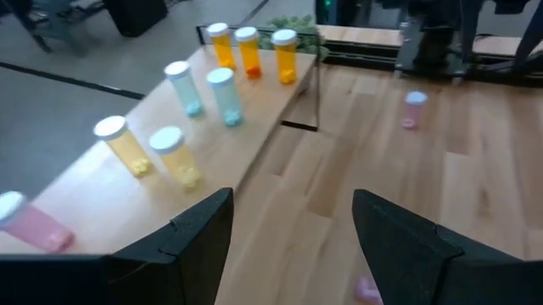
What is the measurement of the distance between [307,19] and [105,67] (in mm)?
2657

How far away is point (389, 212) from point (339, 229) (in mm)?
303

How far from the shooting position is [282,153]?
47.5cm

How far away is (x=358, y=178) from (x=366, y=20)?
7.497 feet

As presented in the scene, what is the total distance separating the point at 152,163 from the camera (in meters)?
0.29

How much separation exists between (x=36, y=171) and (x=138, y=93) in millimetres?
857

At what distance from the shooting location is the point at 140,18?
113.88 inches

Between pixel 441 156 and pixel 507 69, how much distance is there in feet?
0.80

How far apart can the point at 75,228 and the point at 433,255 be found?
11.44 inches

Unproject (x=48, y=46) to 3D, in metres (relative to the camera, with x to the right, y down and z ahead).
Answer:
(-2.478, -1.184, 3.063)

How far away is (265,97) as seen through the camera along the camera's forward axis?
0.34 meters

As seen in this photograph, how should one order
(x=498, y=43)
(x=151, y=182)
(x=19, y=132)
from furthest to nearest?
(x=19, y=132), (x=498, y=43), (x=151, y=182)

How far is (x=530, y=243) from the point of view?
0.32m

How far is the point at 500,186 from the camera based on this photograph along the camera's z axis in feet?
1.23

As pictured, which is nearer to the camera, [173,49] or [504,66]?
[504,66]

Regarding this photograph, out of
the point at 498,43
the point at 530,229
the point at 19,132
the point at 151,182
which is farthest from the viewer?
the point at 19,132

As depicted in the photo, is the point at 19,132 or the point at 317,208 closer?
the point at 317,208

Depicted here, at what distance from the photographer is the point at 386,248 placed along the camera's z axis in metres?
0.08

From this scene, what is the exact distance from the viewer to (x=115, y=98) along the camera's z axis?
2199 millimetres

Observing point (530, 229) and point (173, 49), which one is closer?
point (530, 229)

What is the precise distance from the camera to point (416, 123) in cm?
47.1

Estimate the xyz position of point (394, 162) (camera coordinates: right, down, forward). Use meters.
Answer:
(0.191, 0.016, 0.427)

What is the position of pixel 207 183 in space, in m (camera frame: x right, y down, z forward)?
(-0.062, 0.029, 0.265)
